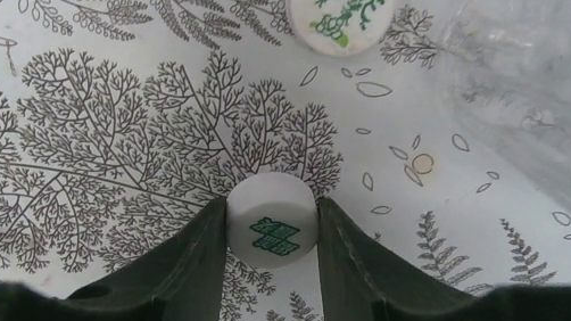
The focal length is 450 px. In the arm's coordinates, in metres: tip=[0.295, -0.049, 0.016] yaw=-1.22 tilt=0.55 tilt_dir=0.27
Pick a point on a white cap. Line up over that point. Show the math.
White cap: at (272, 224)
Where the gripper would land: (272, 208)
Offset right in the picture ≈ -0.001 m
Offset up in the picture ≈ 0.001 m
Picture right, in the arm's axes = (cos(yaw), sin(yaw)) = (cos(-1.22), sin(-1.22)) = (0.344, -0.939)
Picture up, in the arm's axes = (-sin(yaw), cos(yaw)) = (0.939, 0.344)
Move = offset right × picture right + offset up × picture up = -0.001 × (0.344, -0.939) + 0.001 × (0.939, 0.344) = (0.001, 0.001) m
Goal = tip + move = (0.295, -0.049) + (0.001, 0.001) = (0.296, -0.048) m
Length of the move = √(0.001² + 0.001²) = 0.001 m
Already lined up (within 0.02 m)? 0.001 < 0.02, so yes
